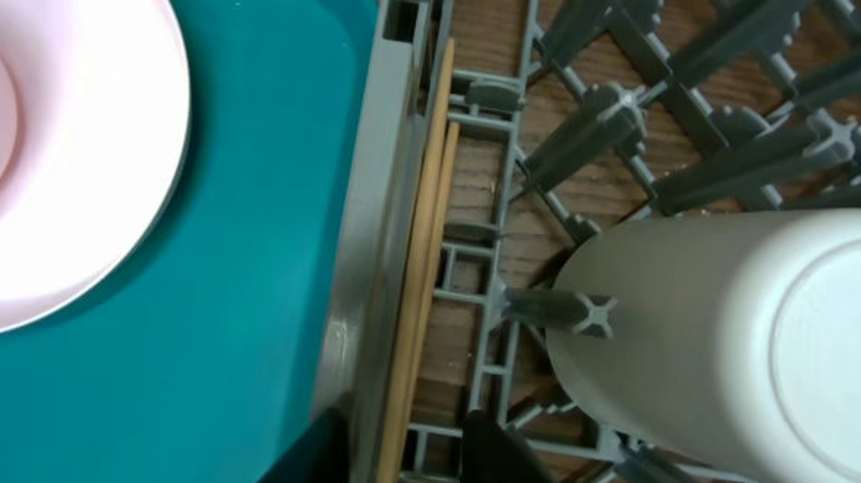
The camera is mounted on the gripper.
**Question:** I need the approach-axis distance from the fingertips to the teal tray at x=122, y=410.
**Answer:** About 81 mm.

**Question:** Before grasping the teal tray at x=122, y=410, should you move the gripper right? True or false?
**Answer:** False.

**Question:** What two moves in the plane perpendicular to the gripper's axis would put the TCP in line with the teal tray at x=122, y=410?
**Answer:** Left 118 mm; down 67 mm.

